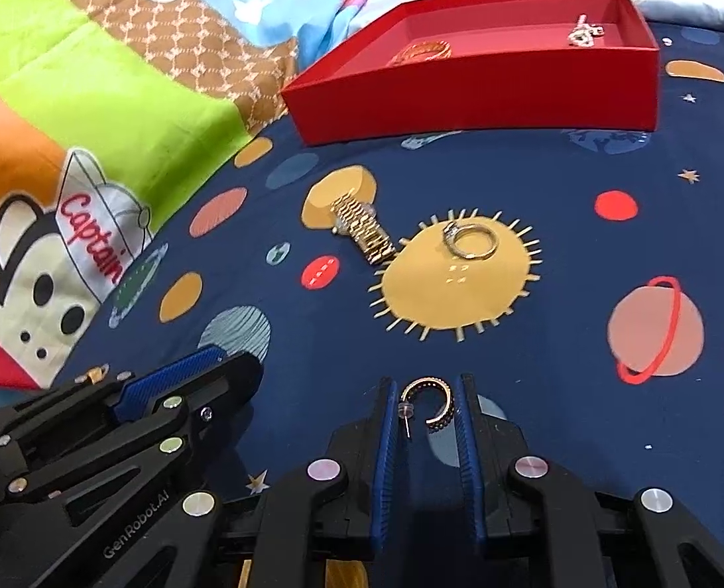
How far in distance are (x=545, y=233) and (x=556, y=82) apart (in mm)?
90

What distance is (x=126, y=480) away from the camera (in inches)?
3.15

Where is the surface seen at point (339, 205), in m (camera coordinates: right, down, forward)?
(-0.013, -0.047, 0.217)

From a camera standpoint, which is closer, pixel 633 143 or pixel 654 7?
pixel 633 143

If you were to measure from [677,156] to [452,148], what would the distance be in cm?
12.4

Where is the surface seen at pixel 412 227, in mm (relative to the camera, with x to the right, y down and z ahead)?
(23, -31, 190)

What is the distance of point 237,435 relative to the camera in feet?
0.501

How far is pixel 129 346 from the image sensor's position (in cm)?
22.2

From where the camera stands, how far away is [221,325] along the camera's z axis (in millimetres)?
198

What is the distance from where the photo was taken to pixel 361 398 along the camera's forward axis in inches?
5.63

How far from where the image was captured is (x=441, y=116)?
22.4 cm

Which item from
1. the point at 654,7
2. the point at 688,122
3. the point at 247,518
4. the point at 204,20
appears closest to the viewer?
the point at 247,518

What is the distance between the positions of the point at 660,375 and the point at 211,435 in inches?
6.66

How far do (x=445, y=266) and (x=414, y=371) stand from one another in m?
0.049

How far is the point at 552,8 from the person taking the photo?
0.303 metres

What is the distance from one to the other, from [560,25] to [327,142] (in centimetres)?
26.7

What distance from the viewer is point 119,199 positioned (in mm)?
286

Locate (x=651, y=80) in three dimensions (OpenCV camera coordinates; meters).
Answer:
(0.139, -0.109, 0.146)

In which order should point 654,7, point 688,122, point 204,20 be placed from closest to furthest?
point 688,122, point 654,7, point 204,20

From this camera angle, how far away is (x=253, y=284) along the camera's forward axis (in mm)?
208

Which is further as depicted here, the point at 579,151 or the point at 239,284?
the point at 239,284

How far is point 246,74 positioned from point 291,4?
15.7 cm

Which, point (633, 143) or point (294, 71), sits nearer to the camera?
point (633, 143)
